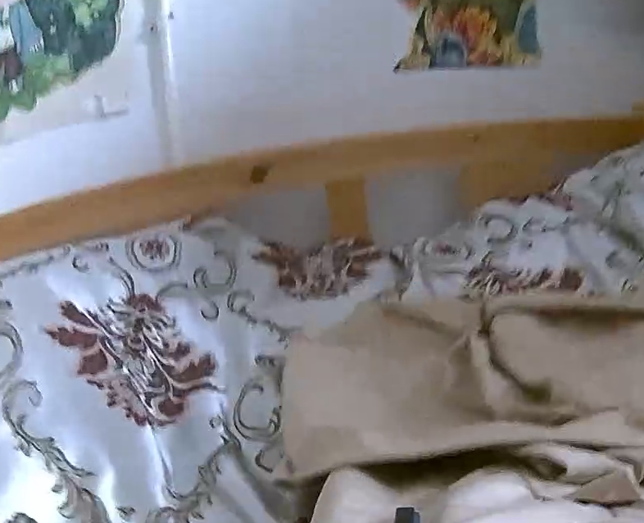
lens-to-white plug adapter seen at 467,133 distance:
white plug adapter not found
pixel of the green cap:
not in frame
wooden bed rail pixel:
298,170
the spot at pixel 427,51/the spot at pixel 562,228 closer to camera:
the spot at pixel 562,228
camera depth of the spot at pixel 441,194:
0.799 meters
